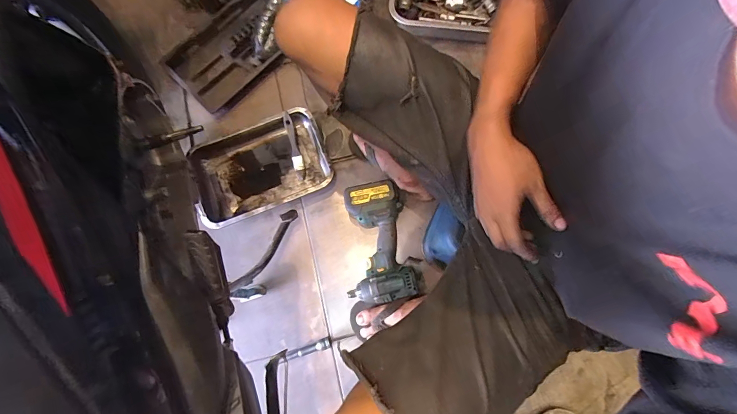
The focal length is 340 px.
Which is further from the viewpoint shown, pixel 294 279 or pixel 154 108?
pixel 294 279

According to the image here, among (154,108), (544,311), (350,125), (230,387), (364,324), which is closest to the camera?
(230,387)

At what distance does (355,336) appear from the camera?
770 millimetres

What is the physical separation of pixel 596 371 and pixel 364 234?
1.989 feet

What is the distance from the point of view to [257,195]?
84.3 centimetres

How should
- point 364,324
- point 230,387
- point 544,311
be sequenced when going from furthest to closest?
point 364,324, point 544,311, point 230,387

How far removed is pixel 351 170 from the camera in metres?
0.85

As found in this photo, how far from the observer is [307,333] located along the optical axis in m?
0.77

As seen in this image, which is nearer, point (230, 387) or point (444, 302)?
point (230, 387)

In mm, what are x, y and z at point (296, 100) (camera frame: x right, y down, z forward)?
(-191, -281, 910)

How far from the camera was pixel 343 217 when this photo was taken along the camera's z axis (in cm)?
82.9

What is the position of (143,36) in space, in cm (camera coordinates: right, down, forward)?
(-61.6, -46.7, 94.5)

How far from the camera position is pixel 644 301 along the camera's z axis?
0.857 ft

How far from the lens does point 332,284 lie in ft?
2.62

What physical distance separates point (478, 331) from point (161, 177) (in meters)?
0.57

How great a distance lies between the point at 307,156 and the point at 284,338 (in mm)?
431

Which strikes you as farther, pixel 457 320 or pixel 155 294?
pixel 457 320

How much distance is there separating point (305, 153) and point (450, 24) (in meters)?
0.51

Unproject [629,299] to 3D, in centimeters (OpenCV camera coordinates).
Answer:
(20.9, 7.4, 27.6)

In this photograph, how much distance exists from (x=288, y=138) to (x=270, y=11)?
1.048ft

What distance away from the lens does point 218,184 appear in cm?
85.7

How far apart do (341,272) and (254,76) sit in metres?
0.54

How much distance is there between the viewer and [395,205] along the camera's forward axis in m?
0.76
